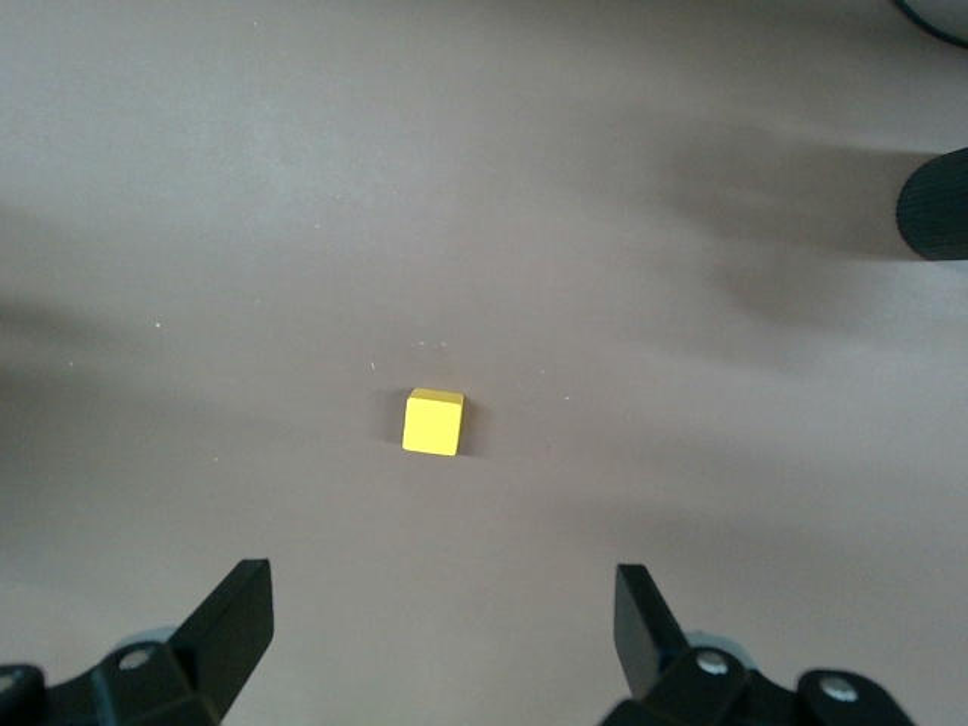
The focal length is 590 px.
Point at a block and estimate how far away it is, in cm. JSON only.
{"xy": [431, 422], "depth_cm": 53.6}
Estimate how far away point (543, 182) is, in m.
0.538
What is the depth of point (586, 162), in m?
0.533
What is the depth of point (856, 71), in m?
0.510
